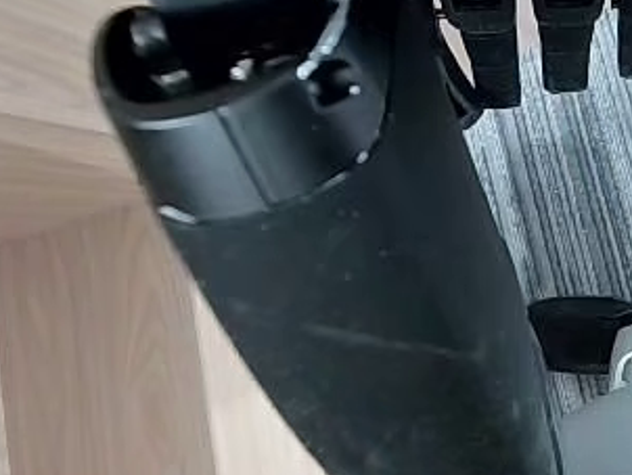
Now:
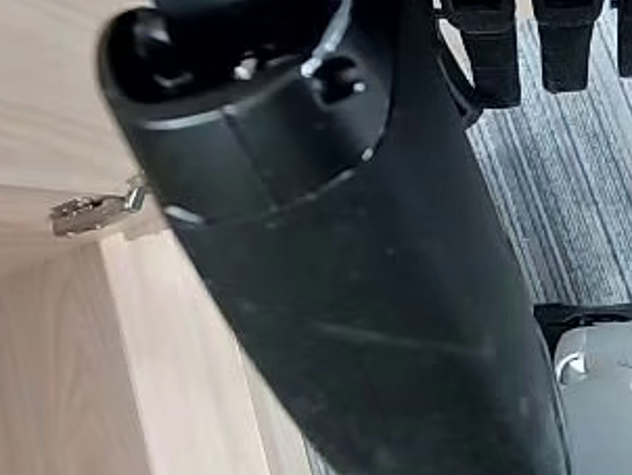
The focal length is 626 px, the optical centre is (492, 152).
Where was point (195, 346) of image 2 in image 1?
hidden
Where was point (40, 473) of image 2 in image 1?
[106, 405]
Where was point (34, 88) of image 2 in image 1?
hidden
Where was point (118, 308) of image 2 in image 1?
hidden
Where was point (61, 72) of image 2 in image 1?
hidden
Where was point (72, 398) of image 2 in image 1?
[140, 338]
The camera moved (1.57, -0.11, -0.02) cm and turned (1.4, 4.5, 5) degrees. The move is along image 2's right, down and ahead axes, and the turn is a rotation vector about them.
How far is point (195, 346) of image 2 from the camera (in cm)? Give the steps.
Same point in image 1: hidden, so can't triangulate
Depth ≈ 57.1 cm
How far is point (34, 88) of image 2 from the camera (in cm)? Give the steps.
Same point in image 1: hidden, so can't triangulate
Depth ≈ 31.7 cm
